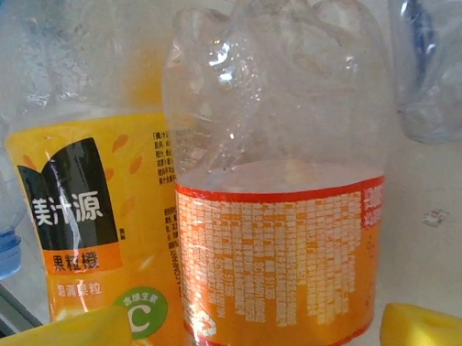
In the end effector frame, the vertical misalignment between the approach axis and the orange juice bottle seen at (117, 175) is 3.0 cm up.
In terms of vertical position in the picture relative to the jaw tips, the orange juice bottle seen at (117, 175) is further up.
